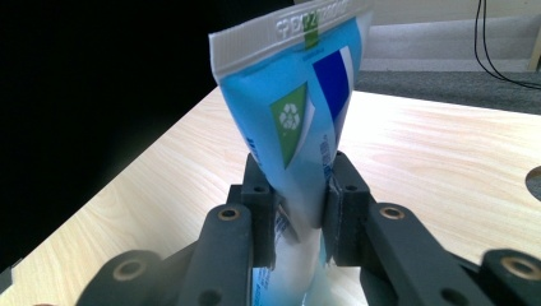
Question: Let me check the distance from the white recycling symbol @ (290, 116) to the crimp @ (300, 19).
A. 0.071m
B. 0.039m
C. 0.022m
D. 0.129m
Answer: C. 0.022m

Question: hey which is further back, the point at (503, 199) or the white recycling symbol @ (290, 116)
A. the point at (503, 199)
B. the white recycling symbol @ (290, 116)
Answer: A. the point at (503, 199)

Question: Where along the depth axis is the crimp @ (300, 19), counting from the camera?
A. 0.126m
B. 0.181m
C. 0.061m
D. 0.088m
Answer: C. 0.061m

Question: Kindly provide the distance between the point at (503, 199) and the point at (89, 256).
A. 0.171m
B. 0.832m
C. 0.491m
D. 0.290m
Answer: C. 0.491m

Question: what is distance of the point at (290, 45) to the camera
A. 0.090m
B. 0.131m
C. 0.043m
D. 0.062m
Answer: D. 0.062m

Question: How far are the point at (290, 45) and the point at (499, 51) from each other?
A. 0.940m
B. 1.659m
Answer: B. 1.659m

